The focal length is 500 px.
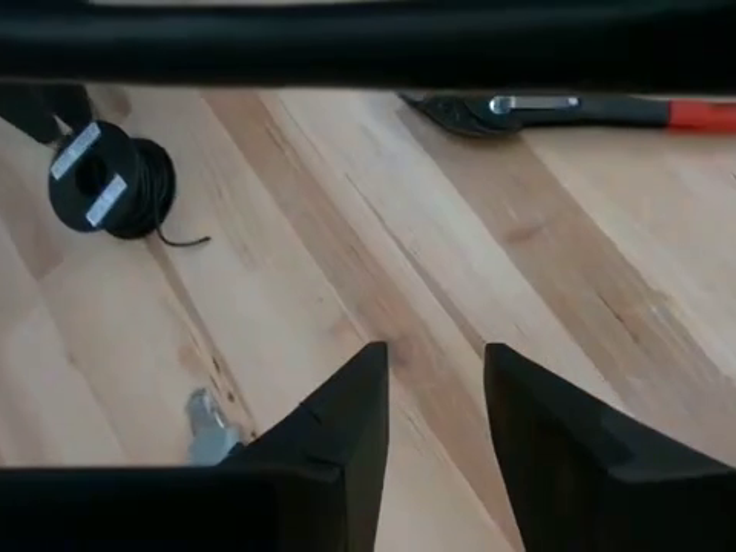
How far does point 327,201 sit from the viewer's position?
289mm

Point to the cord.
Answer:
[157, 189]

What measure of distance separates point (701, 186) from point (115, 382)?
35.6cm

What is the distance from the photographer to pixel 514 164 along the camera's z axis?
0.256 meters

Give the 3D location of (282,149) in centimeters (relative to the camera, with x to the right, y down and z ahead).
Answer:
(-5.0, -7.6, 30.0)

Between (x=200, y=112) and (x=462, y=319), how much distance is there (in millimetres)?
210

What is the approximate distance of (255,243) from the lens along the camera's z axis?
0.990 feet

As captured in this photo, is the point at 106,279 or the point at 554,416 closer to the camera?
the point at 554,416

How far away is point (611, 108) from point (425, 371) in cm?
16.1

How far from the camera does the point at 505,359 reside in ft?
0.313

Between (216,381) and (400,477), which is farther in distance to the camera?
(216,381)

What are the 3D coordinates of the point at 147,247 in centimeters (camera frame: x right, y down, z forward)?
(-14.1, -1.8, 32.6)

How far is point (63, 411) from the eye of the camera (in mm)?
339

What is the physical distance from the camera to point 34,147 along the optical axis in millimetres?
362

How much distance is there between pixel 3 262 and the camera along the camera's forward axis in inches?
14.35

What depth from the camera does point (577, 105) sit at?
0.234 metres

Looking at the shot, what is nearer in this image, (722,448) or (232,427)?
(722,448)

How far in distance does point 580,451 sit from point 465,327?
20.0 cm
